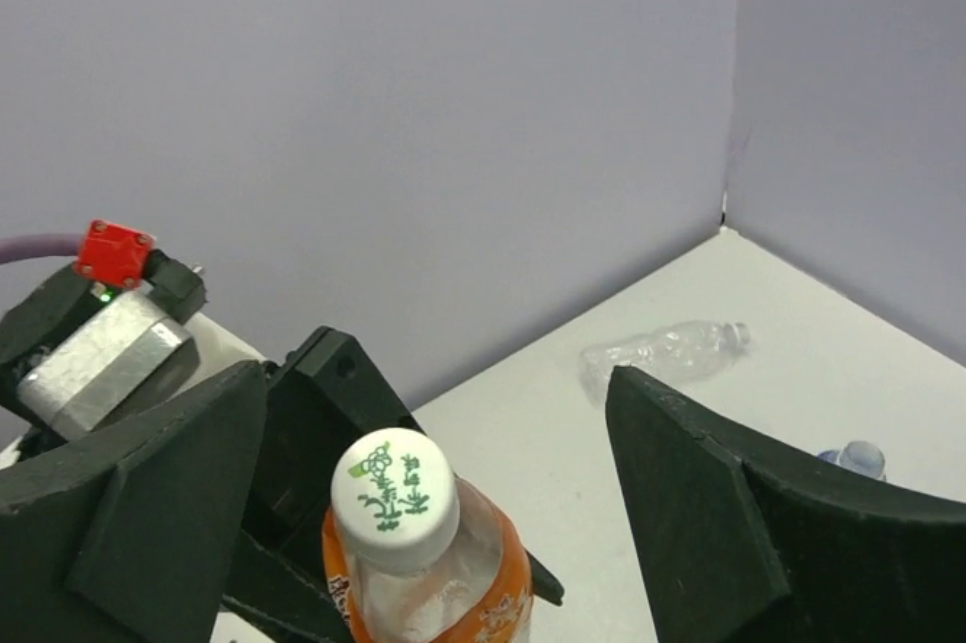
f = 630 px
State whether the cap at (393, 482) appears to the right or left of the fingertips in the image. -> left
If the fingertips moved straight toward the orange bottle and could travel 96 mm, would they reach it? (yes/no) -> yes
